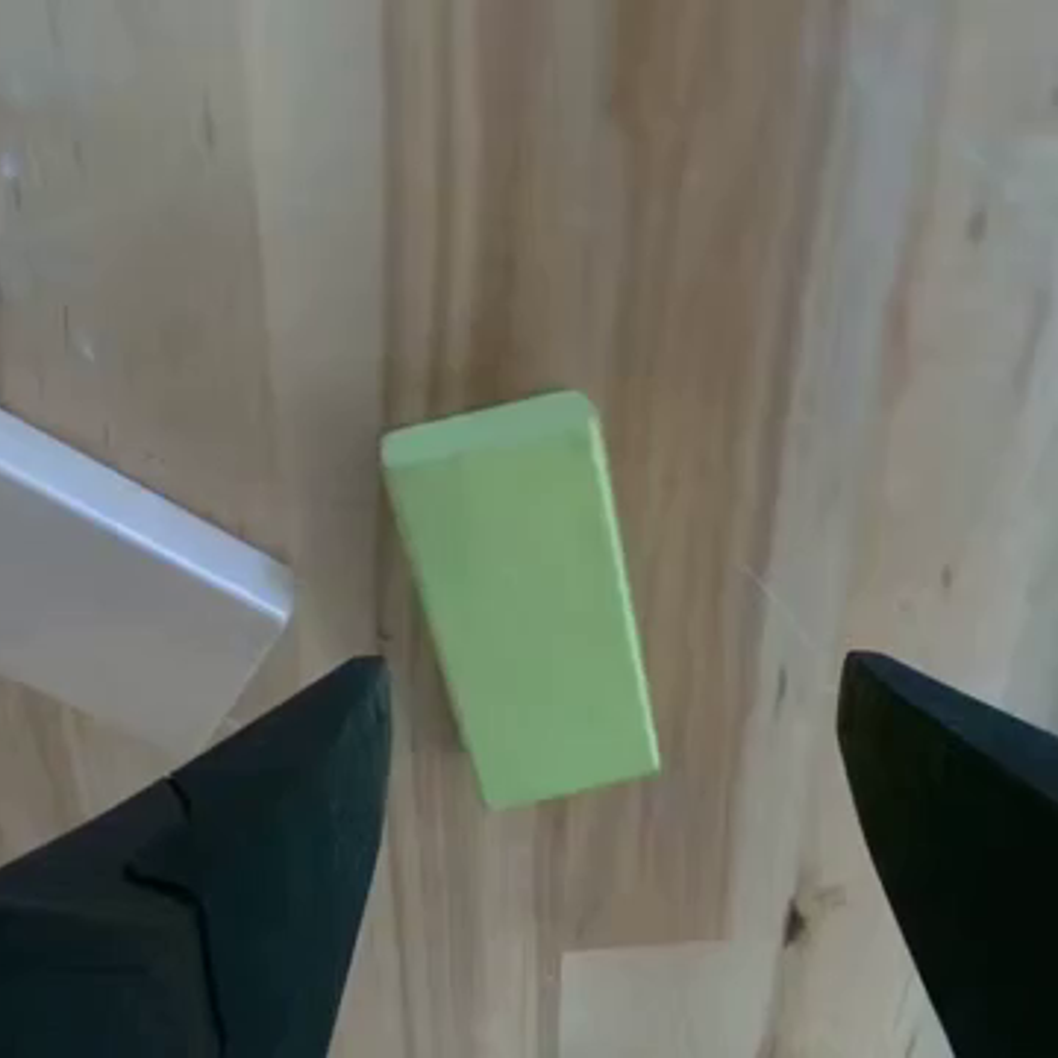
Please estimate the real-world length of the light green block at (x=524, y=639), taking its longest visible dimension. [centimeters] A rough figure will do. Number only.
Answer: 6
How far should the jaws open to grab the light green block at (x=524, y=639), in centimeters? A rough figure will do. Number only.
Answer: 3
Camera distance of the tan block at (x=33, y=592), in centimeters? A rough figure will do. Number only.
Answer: 13
